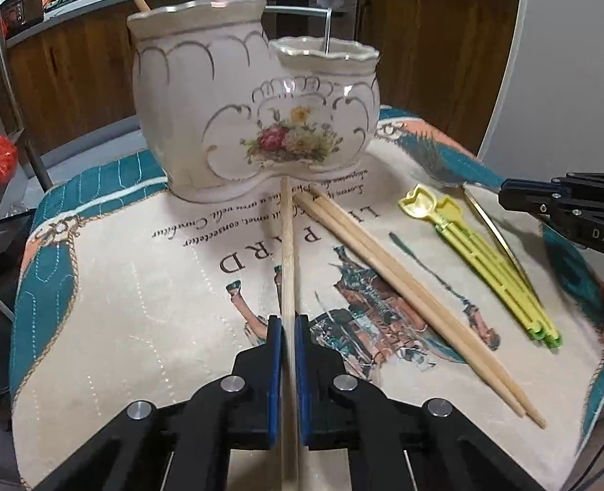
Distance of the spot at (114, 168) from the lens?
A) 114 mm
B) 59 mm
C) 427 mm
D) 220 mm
D
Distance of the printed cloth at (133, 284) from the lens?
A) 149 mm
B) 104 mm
A
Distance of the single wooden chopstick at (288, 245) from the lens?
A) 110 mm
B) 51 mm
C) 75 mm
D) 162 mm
D
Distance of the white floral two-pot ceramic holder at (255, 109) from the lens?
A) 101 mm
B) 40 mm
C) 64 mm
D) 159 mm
D
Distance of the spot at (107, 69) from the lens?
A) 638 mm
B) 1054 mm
B
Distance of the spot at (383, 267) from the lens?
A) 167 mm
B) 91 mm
A
